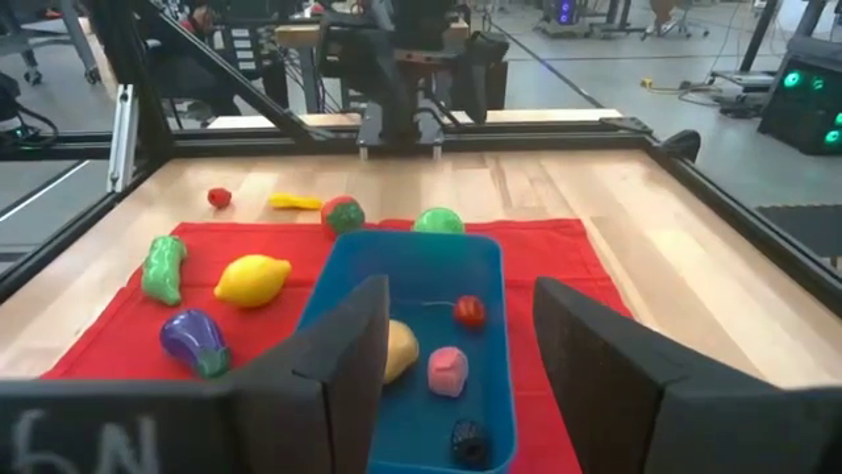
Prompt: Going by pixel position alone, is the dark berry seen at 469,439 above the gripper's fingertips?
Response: Nope

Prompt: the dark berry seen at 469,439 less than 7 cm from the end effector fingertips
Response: Nope

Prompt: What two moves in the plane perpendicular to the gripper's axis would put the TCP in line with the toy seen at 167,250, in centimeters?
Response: Left by 24.4 cm / down by 9.4 cm

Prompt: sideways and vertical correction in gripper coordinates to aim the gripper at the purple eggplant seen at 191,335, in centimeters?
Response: Left by 17.5 cm / down by 11.7 cm

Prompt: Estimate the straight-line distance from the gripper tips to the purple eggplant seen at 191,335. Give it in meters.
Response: 0.265 m

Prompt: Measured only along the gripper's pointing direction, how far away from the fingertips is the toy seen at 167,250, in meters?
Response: 0.262 m

